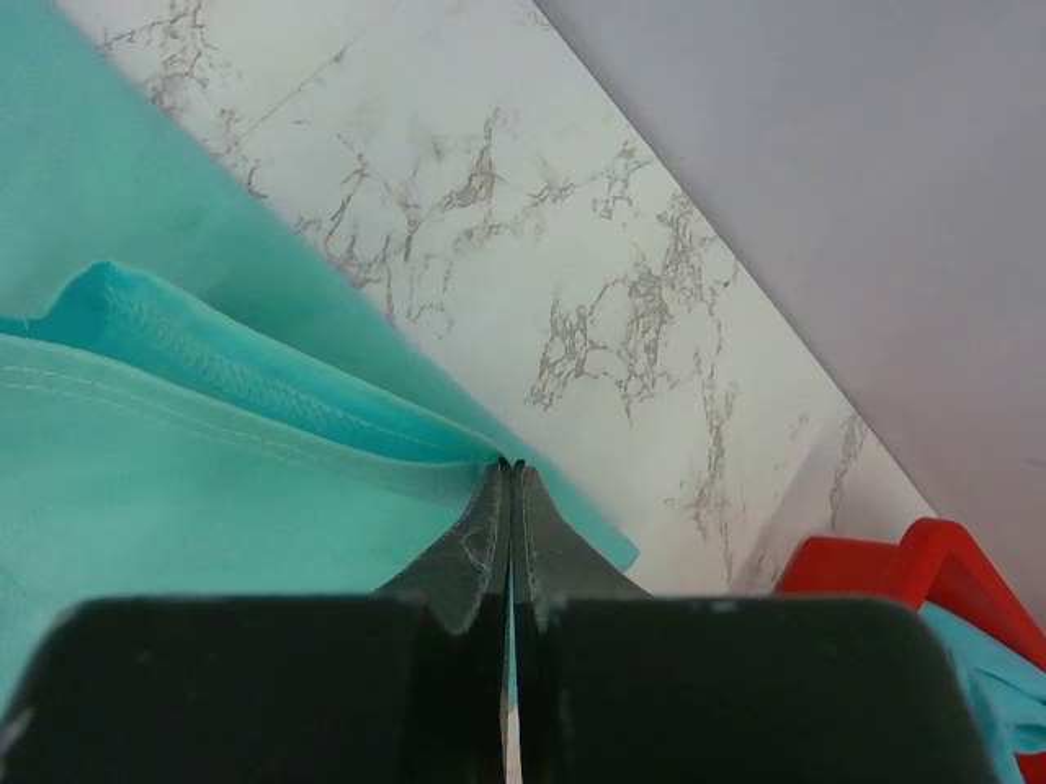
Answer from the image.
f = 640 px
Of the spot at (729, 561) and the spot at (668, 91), the spot at (729, 561) is lower.
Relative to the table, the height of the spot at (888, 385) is 0.028 m.
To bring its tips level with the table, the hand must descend 0.110 m.
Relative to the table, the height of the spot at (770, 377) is 0.000 m.
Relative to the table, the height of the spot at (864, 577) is 0.050 m.
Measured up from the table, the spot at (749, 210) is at 0.023 m.
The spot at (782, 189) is 0.045 m above the table.
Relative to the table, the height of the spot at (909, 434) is 0.020 m.
